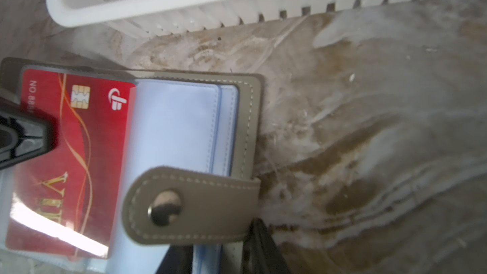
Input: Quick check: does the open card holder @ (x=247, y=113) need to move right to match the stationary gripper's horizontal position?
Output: no
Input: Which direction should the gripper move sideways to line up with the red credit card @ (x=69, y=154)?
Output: left
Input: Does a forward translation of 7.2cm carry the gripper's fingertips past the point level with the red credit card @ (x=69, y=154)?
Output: yes
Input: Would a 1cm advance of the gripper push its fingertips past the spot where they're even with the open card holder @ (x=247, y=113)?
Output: no
